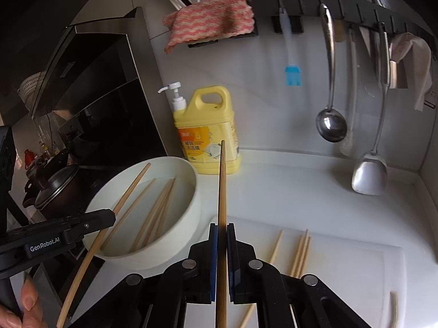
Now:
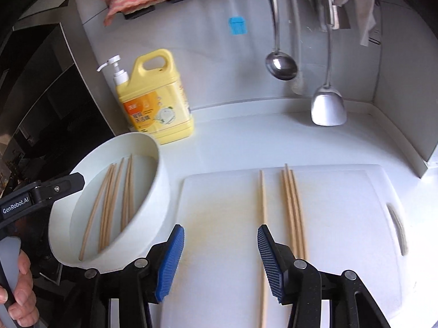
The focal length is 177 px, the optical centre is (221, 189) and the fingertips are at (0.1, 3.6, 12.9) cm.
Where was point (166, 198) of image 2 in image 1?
[192, 228]
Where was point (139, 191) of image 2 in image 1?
[171, 214]
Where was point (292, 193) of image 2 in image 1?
[300, 260]
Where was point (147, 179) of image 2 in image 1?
[182, 205]
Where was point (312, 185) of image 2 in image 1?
[323, 256]
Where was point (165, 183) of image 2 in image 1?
[195, 214]
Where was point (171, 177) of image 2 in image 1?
[203, 209]
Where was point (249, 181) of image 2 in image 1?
[267, 237]
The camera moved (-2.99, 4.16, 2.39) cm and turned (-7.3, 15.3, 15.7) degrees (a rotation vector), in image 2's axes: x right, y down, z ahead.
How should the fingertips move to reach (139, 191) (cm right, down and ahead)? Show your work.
Same point in image 1: (171, 214)
Lens distortion: small
Without the rotation = (171, 214) rotated by (7.3, -15.3, -15.7) degrees = (123, 214)
Disparity in y = 214 - 191 = 23 px
Pixels from centre = 214 - 189 = 25 px
Depth = (focal length * move down - pixels from centre * move ahead) / disparity = (177 * 4.16 - 25 * 2.39) / 23 = (736.32 - 59.75) / 23 = 676.57 / 23 = 29.4 cm
Right of the camera: about -14.7 cm
Down from the camera: about 0.5 cm
From the fingertips = (right, down, depth) - fingertips = (-14.7, 0.5, 29.4) - (0.1, 3.6, 12.9) = (-14.8, -3.1, 16.5) cm
Would the fingertips close on that exact spot? no
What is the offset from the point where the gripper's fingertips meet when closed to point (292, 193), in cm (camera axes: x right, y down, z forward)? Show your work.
Same point in image 1: (300, 260)
Lens distortion: too large to triangulate
Estimated depth: about 24.0 cm
Right of the camera: about 10.3 cm
Down from the camera: about 0.7 cm
From the fingertips = (right, down, depth) - fingertips = (10.3, 0.7, 24.0) - (0.1, 3.6, 12.9) = (10.2, -2.9, 11.1) cm
Would the fingertips close on that exact spot? no
